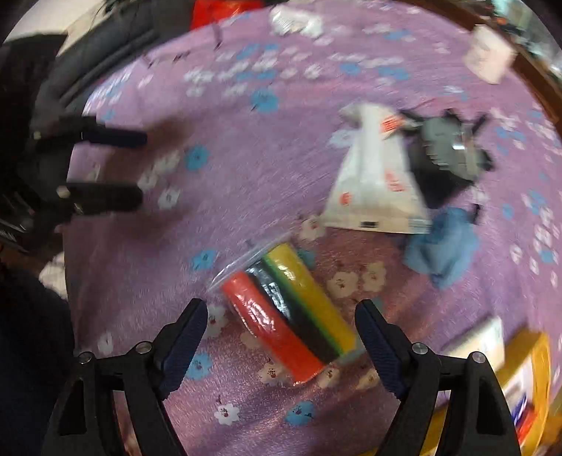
Q1. Is pixel <253, 61> more distant from the camera than 0.1 m?
A1. Yes.

Q2. Measure pixel <118, 78> to pixel <386, 294>, straight line.
A2. Around 0.528 m.

Q3. Less than 0.3 m between the lens and pixel <383, 142>?
A3. Yes.

